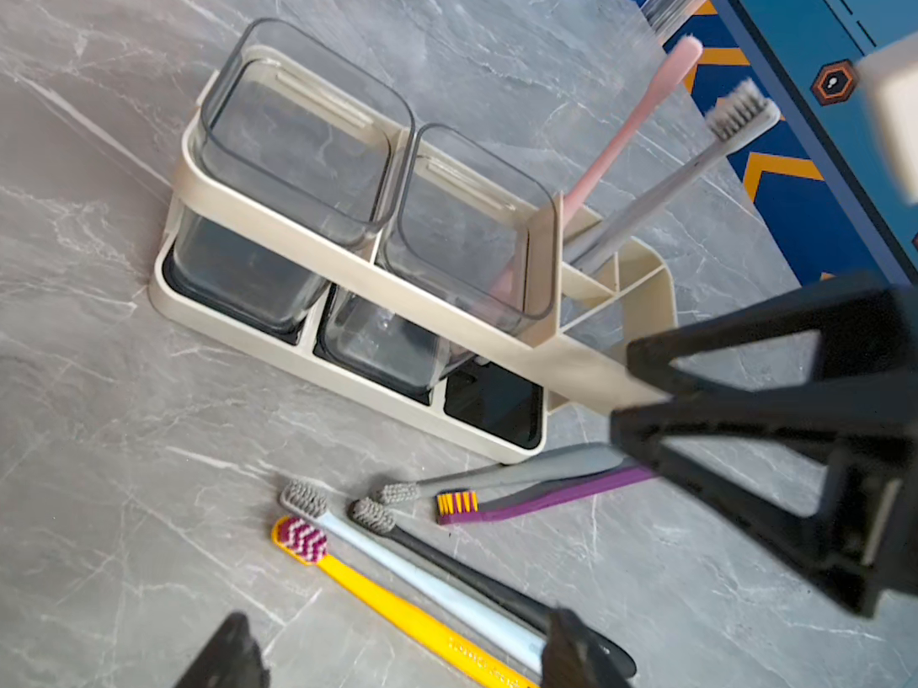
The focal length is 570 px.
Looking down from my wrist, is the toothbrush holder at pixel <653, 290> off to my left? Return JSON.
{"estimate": false}
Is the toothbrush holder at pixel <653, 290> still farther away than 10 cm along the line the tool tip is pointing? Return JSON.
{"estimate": true}
